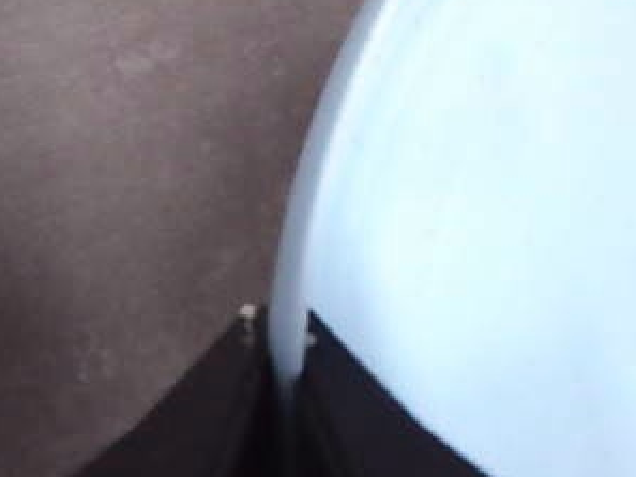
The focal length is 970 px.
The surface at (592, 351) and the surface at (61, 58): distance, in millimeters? 323 millimeters
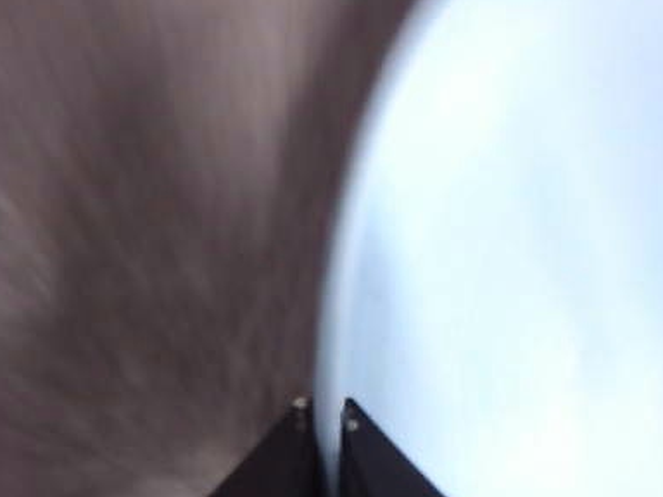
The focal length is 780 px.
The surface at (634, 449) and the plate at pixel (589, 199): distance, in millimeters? 55 millimeters
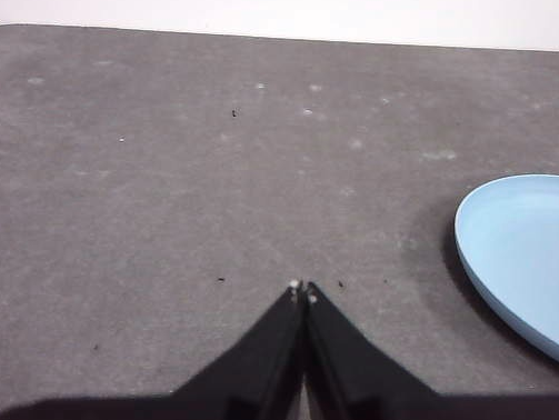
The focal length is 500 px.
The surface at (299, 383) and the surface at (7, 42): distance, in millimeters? 680 millimeters
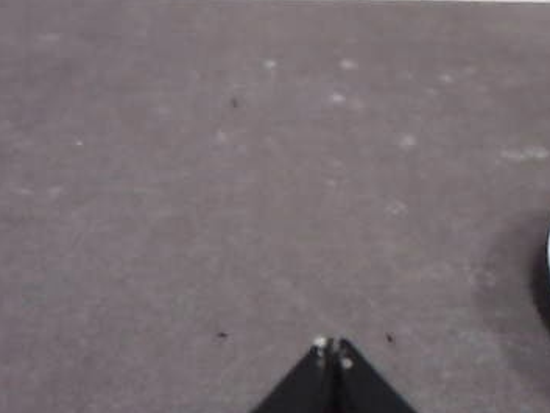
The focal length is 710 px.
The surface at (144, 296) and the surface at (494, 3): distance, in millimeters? 577 millimeters
